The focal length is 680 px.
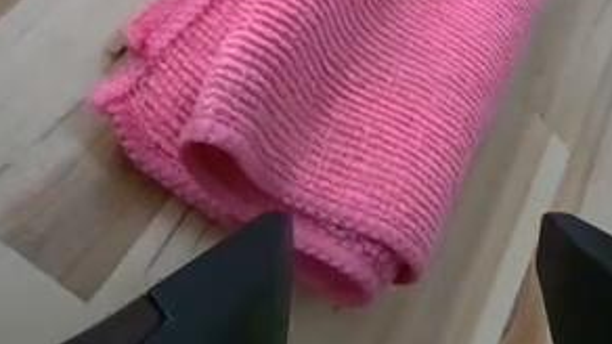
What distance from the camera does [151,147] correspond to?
129mm

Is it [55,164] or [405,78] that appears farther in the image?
[405,78]

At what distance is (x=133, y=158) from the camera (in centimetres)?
13.1

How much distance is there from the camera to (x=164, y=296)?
2.97 inches

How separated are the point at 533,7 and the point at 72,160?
4.65 inches

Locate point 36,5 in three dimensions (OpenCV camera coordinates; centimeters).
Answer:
(-5.0, -3.1, 12.9)

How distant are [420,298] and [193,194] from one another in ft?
0.202

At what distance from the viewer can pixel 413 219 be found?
13.6 centimetres

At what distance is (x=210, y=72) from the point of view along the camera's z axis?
0.418 ft

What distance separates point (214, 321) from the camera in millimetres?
70

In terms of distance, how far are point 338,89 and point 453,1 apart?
0.135 ft

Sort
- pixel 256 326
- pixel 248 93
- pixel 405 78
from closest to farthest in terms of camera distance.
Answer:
1. pixel 256 326
2. pixel 248 93
3. pixel 405 78

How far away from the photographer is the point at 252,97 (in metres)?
0.126

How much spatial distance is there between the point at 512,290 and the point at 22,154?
4.78 inches

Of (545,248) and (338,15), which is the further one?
(338,15)

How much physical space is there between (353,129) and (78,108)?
5.3 cm

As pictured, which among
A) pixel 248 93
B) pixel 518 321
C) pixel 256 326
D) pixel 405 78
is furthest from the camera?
pixel 518 321

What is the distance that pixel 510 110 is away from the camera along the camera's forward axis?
189 mm

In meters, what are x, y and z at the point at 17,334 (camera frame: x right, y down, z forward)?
(-0.047, 0.027, 0.118)

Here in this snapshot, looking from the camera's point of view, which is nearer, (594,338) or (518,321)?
(594,338)

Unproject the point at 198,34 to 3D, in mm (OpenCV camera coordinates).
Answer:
(-21, -27, 136)

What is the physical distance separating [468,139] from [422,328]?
0.046 metres

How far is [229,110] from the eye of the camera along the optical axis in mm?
123
